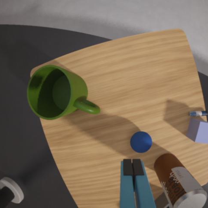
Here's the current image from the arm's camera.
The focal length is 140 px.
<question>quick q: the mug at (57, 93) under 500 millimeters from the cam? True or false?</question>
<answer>True</answer>
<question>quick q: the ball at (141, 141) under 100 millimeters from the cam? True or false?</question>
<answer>False</answer>
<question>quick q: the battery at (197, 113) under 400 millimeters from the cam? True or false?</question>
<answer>True</answer>
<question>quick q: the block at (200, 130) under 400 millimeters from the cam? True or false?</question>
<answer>True</answer>
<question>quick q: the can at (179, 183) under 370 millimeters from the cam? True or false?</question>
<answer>True</answer>
